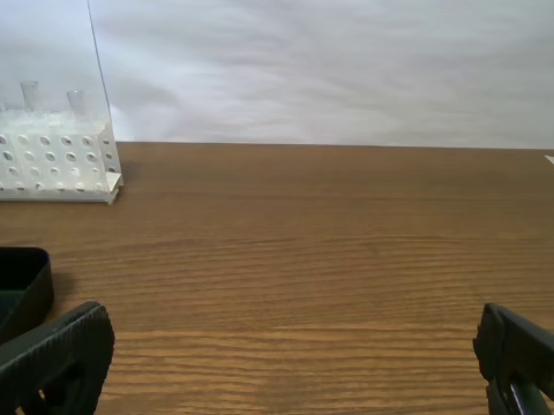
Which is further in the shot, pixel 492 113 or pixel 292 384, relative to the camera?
pixel 492 113

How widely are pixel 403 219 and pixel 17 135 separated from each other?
439mm

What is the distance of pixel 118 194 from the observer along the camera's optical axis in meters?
0.47

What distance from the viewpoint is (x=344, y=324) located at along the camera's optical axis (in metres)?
0.31

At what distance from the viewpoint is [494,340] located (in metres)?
0.09

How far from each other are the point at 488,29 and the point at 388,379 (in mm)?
532

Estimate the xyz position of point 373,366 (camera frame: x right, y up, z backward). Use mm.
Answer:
(73, -120, -279)

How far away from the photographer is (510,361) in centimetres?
7.9

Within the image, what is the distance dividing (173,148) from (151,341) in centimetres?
36.7

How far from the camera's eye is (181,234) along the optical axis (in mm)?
411

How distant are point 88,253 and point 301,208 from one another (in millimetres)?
238

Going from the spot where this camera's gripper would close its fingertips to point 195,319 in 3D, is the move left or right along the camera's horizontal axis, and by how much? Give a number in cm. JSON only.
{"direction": "left", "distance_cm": 7.2}

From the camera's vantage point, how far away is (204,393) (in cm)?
25.8

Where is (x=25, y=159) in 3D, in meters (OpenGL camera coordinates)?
(-0.276, 0.053, -0.425)

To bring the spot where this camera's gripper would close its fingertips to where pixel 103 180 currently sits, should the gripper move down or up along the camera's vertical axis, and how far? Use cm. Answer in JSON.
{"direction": "up", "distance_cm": 6.1}

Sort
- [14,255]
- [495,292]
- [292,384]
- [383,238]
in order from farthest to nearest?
[383,238]
[495,292]
[14,255]
[292,384]

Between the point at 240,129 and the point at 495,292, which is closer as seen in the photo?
the point at 495,292

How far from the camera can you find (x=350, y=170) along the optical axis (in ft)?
1.84

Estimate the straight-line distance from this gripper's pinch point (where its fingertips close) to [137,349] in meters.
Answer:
0.23

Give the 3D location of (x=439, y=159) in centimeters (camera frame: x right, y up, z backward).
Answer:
(26.7, 7.9, -60.7)

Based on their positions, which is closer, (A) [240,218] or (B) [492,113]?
(A) [240,218]

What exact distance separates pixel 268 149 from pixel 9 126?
0.33m

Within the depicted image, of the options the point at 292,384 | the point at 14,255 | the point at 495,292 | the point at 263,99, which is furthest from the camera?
the point at 263,99

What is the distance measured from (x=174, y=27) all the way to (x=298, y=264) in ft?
1.25

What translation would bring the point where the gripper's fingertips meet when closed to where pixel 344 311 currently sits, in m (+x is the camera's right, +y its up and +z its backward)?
(0.054, -0.061, -0.227)

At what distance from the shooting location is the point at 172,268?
36.6cm

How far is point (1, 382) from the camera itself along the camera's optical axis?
6.7cm
